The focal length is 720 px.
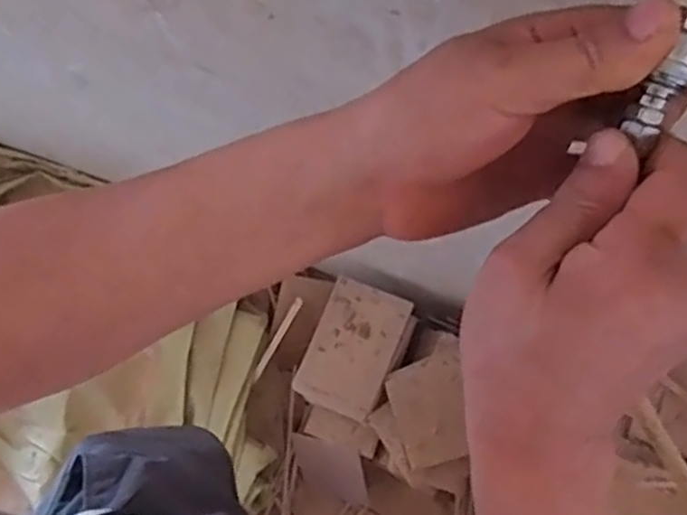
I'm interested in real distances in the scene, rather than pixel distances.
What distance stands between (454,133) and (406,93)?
2.9 centimetres

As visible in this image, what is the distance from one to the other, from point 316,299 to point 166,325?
960mm

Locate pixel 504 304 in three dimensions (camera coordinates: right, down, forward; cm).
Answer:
(6.1, 1.8, 27.9)

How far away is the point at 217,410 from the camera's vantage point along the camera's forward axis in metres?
1.232

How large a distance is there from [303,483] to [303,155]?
1152 millimetres

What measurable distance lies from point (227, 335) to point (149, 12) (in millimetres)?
789

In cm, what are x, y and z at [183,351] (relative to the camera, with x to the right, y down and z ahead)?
(-29.1, 17.0, 129.9)

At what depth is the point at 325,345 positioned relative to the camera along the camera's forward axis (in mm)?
1166

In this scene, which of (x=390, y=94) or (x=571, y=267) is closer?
(x=571, y=267)

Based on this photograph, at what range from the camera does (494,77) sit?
10.84 inches

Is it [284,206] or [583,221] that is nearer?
[583,221]

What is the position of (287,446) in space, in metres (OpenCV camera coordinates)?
(-0.105, 0.352, 1.338)

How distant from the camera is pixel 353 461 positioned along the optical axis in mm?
1293

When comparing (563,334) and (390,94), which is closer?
(563,334)

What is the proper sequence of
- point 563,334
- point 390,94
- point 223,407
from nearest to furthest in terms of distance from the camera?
point 563,334 → point 390,94 → point 223,407

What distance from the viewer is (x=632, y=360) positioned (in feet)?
0.892

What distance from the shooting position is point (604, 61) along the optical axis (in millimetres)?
268

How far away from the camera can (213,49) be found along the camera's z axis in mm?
591

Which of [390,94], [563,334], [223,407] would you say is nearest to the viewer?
[563,334]

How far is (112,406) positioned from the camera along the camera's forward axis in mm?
1278

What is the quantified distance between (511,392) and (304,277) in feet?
3.389

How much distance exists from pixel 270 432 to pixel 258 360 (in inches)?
5.81

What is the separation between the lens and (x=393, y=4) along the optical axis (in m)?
0.439
